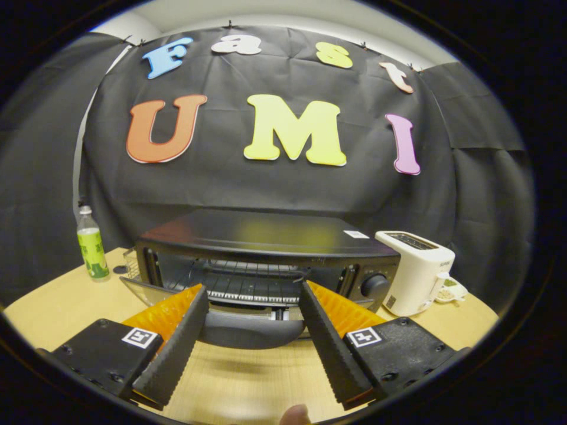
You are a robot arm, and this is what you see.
From the viewpoint of this photo, the black toaster oven located at (264, 250) is 193 millimetres away.
Between the black toaster oven located at (264, 250) and pixel (115, 195), the distance is 659 millimetres.
Seen from the camera, pixel (326, 351) lies at a depth of 73 millimetres.
The distance from the camera to the bottle located at (91, 245) is 257 millimetres.
Looking at pixel (115, 195) and pixel (313, 250), what sits nearer the lens is pixel (313, 250).
Pixel (317, 211) is at a depth of 600 millimetres.
